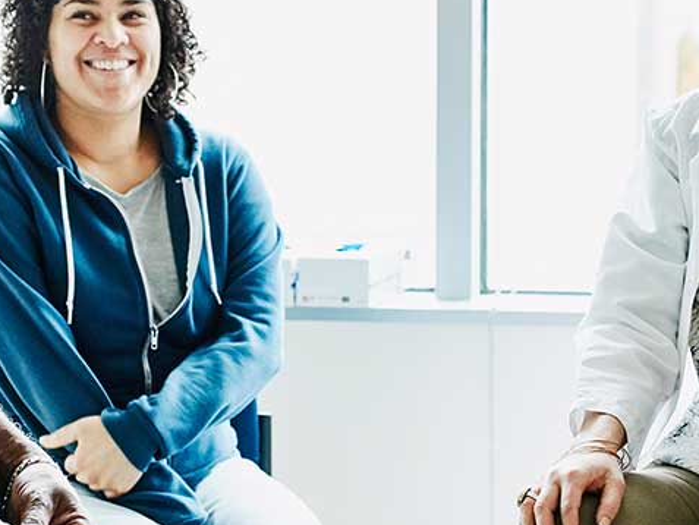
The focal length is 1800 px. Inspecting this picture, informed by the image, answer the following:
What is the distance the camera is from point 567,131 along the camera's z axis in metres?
3.05

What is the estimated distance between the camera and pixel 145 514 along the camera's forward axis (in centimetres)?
236

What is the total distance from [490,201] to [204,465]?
819mm

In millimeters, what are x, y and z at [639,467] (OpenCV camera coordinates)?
(350, 246, 2189)

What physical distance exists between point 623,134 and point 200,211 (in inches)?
32.5

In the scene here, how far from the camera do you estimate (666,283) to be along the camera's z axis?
7.26 feet

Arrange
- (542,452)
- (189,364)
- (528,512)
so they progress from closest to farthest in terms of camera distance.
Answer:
(528,512)
(189,364)
(542,452)

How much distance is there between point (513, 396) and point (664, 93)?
56 cm

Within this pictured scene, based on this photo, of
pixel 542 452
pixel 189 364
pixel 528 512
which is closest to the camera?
pixel 528 512

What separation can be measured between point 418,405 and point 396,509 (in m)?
0.18

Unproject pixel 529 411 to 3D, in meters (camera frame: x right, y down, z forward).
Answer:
(0.29, 0.24, 2.93)

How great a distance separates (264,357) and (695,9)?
3.15 ft

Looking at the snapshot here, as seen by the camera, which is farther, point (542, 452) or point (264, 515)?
point (542, 452)

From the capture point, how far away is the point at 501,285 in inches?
122

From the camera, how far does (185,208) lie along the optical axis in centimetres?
257

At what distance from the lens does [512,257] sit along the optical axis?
3.10m

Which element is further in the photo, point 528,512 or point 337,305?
point 337,305

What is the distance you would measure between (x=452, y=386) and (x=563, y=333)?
0.66ft

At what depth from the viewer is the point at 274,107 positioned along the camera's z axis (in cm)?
316

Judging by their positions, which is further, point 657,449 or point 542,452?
point 542,452

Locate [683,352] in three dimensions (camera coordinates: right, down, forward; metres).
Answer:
(0.41, 0.11, 2.21)

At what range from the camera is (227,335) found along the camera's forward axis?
254cm

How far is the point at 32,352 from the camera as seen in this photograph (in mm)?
2435
